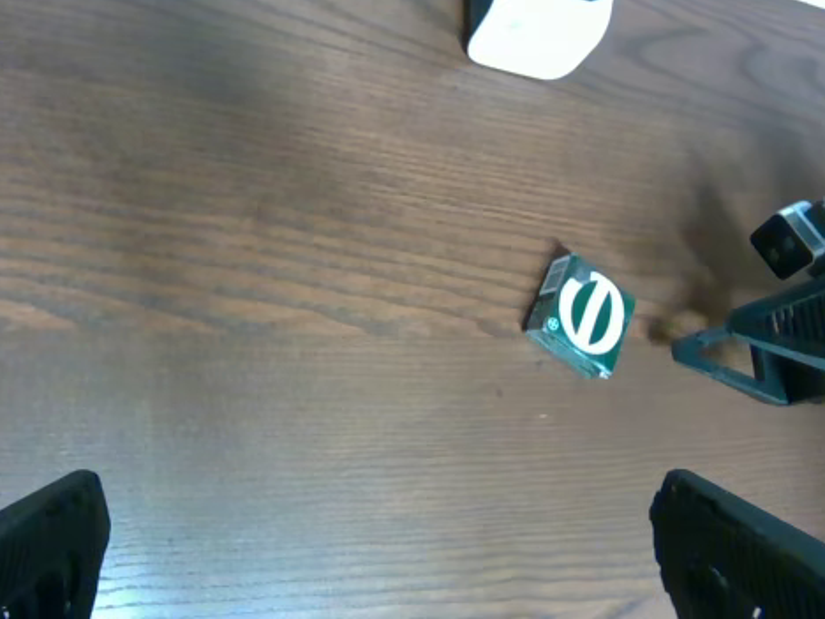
### Does the small green box measure wider than 0.034 metres across?
(A) Yes
(B) No
A

